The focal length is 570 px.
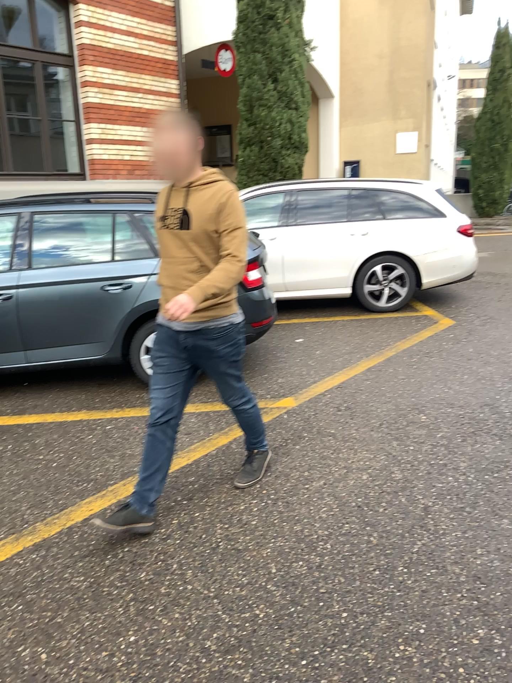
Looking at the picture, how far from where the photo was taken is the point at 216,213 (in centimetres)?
244

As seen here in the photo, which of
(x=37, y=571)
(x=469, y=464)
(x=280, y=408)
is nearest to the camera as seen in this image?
(x=37, y=571)

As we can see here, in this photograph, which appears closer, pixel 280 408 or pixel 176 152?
pixel 176 152

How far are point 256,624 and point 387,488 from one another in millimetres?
1119

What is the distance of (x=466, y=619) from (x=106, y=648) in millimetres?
1301

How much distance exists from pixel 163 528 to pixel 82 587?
0.47 meters

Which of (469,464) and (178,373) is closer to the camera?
(178,373)

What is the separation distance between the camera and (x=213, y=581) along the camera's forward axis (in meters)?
2.31

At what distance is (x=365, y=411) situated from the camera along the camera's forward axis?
153 inches

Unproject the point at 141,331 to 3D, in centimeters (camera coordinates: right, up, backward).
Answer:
(-86, 2, -428)

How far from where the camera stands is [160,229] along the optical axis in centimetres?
255

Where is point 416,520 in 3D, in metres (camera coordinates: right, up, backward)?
(0.76, -0.87, -2.66)

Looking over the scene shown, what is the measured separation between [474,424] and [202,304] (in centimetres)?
210

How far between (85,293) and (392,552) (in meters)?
2.78

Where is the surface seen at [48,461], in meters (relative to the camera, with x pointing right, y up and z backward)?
(-1.21, -0.75, -3.32)

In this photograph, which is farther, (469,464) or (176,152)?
(469,464)

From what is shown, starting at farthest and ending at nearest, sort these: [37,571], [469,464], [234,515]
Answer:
[469,464] > [234,515] > [37,571]

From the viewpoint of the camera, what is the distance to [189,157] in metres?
2.43

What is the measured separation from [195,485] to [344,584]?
3.37ft

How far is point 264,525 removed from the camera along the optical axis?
2672 mm

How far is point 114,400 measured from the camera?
4.24m

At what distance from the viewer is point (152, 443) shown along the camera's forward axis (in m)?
2.63

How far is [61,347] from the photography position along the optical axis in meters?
4.23
